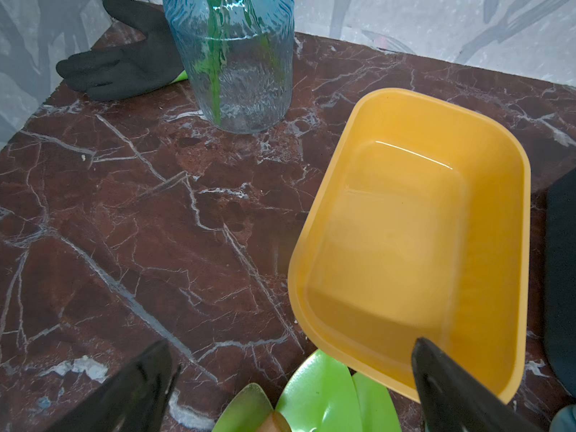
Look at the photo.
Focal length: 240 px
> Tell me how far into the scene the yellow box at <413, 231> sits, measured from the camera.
I'd say 25.6 centimetres.
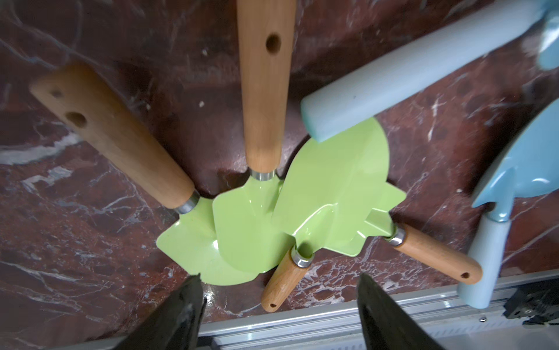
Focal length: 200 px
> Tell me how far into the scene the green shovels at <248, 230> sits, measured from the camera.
I'd say 16.0 centimetres.
